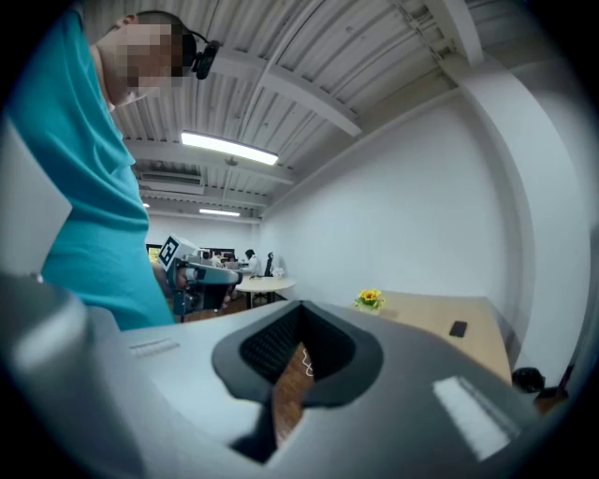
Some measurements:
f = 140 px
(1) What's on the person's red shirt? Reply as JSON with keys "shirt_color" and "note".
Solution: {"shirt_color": "teal", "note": "The shirt is teal, not red, and no print is clear on it."}
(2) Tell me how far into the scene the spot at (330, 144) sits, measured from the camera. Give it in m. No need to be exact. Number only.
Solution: 2.0
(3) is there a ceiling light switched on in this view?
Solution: Yes, a long ceiling light is on.
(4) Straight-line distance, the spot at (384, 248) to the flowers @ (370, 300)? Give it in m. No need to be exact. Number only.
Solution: 0.8
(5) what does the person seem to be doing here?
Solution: They seem to be operating hand-held grippers while wearing a head-mounted device, possibly to record a manipulation demo.
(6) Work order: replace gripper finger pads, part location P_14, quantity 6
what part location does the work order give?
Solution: P_14
